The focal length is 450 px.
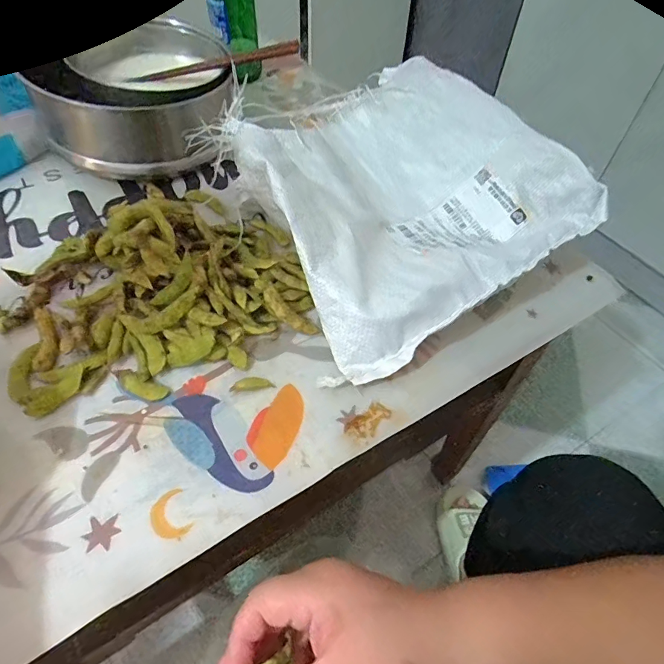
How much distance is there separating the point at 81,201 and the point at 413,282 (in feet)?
1.24

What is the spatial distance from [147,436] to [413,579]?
60.0cm

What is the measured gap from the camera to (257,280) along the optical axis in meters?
0.39

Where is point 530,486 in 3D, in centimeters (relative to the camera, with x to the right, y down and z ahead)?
(18.9, 14.7, 42.9)

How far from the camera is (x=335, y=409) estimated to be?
1.124 feet

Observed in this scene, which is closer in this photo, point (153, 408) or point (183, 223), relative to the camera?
point (153, 408)

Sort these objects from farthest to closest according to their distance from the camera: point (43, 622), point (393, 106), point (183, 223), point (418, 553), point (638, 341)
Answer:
1. point (638, 341)
2. point (418, 553)
3. point (393, 106)
4. point (183, 223)
5. point (43, 622)

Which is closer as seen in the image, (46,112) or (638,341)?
(46,112)

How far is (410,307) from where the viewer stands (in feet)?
1.15

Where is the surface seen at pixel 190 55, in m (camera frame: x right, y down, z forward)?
(-0.178, -0.348, 0.566)

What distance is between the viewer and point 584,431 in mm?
907

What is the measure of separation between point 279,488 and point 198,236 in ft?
0.74

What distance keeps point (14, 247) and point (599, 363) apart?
1.09 m

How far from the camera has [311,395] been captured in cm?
34.8

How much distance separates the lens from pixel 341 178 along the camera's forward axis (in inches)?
17.41

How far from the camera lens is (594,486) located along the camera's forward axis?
0.40 m

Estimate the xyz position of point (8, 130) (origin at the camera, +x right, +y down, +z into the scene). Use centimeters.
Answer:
(-37.2, -23.1, 51.7)

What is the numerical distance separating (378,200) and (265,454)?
0.28 meters

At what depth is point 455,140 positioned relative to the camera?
0.47 m

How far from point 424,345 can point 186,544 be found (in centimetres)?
23.2

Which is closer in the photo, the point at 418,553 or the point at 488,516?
the point at 488,516

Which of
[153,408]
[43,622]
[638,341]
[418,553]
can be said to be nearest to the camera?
[43,622]

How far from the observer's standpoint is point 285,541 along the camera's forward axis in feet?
2.52
